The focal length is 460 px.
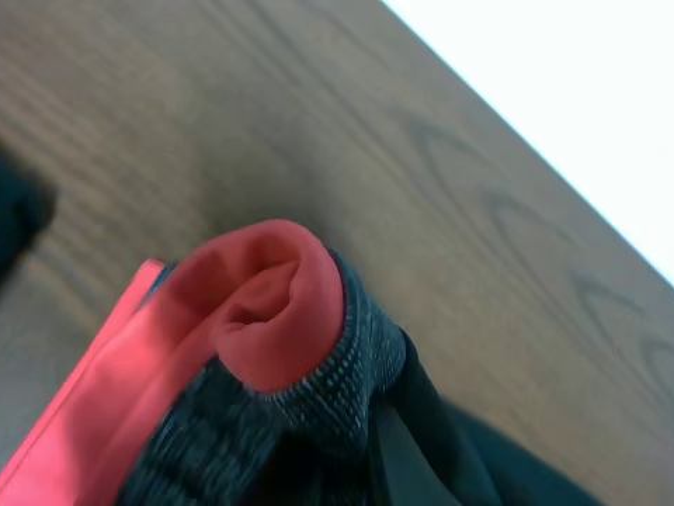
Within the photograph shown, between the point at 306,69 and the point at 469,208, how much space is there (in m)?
0.161

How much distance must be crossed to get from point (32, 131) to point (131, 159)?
44 mm

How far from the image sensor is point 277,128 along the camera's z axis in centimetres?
29.3

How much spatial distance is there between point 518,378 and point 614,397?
0.362 ft

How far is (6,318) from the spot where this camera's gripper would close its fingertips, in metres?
0.168

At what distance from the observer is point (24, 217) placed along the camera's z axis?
189 mm

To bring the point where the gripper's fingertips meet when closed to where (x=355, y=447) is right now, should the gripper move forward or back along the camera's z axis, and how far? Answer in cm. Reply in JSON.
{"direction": "back", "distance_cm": 1.9}

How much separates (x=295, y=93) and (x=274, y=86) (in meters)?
0.015

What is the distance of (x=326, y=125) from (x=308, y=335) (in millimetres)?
257

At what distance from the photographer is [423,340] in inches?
11.44

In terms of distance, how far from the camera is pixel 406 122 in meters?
0.354

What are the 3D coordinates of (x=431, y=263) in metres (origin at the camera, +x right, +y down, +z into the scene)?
(0.066, 0.007, 0.317)

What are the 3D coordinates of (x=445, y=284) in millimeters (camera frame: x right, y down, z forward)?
(76, 22, 316)

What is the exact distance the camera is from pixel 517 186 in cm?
39.7

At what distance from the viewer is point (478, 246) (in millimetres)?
345

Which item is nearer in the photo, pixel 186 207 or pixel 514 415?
pixel 186 207

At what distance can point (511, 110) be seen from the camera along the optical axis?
1.329 ft

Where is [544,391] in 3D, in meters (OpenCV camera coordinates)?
(0.151, 0.101, 0.327)

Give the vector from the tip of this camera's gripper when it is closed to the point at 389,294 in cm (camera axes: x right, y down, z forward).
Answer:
(3.2, -0.7, 19.5)

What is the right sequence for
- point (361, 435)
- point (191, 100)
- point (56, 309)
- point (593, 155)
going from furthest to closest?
point (593, 155), point (191, 100), point (56, 309), point (361, 435)

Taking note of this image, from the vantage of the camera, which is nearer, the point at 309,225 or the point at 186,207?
the point at 186,207

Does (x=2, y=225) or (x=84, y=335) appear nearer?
(x=2, y=225)

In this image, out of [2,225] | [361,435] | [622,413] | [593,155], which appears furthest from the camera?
[593,155]

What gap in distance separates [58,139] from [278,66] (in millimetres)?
149

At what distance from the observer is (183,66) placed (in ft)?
0.901

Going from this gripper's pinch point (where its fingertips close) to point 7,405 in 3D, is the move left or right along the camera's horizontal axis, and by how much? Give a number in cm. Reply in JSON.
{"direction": "left", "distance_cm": 13.1}

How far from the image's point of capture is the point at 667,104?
339mm
